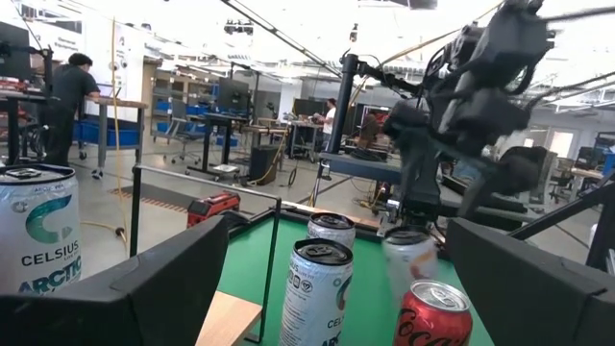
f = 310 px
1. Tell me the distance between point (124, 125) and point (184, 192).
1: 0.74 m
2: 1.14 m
2
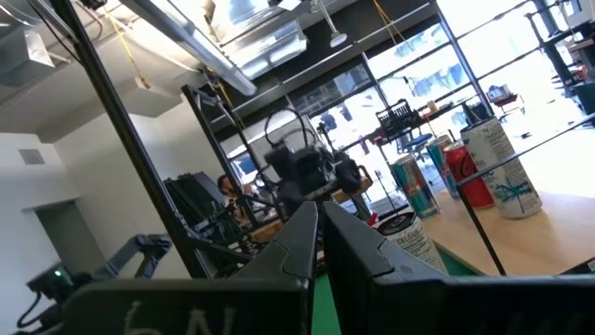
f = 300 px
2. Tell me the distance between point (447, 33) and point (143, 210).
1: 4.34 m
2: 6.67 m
1
